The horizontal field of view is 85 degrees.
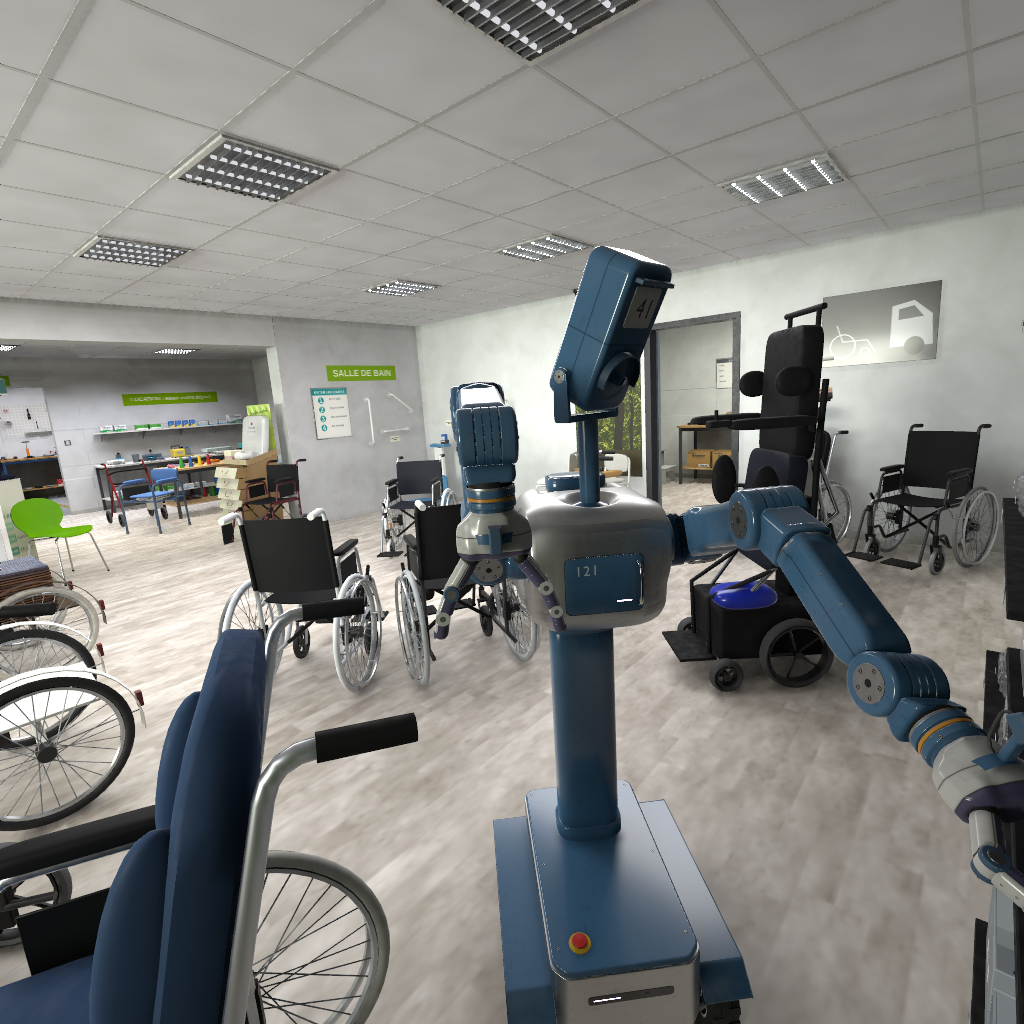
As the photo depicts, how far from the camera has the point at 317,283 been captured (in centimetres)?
506.9

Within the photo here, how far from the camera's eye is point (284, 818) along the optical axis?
2018mm

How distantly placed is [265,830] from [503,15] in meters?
2.15

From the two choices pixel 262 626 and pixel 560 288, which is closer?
pixel 262 626

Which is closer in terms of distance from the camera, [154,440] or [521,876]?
[521,876]

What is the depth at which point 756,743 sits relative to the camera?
7.431 ft

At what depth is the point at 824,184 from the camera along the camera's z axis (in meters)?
3.29

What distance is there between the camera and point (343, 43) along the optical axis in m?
1.78

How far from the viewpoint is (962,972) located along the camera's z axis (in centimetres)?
135.3

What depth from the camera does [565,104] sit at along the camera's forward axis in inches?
88.25

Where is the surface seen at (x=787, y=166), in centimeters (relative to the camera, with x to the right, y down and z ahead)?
(147.1, -184.4, 299.7)

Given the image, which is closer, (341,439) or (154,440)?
(341,439)

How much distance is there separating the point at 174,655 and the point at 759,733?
333.3 centimetres

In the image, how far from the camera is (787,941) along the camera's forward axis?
4.776 feet

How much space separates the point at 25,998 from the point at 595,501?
1218 millimetres

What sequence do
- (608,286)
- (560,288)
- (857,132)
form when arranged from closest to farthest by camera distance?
1. (608,286)
2. (857,132)
3. (560,288)

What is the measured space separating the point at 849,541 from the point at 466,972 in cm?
479.5

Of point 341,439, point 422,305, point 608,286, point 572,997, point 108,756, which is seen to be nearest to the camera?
point 608,286

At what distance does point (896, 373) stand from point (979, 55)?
296.9cm

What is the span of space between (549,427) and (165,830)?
6.59 meters

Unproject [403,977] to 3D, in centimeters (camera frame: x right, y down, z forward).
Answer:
(-27.6, 118.4, 142.8)

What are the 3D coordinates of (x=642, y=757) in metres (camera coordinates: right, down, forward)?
(0.517, 0.973, 2.225)

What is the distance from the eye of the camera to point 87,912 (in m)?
0.94
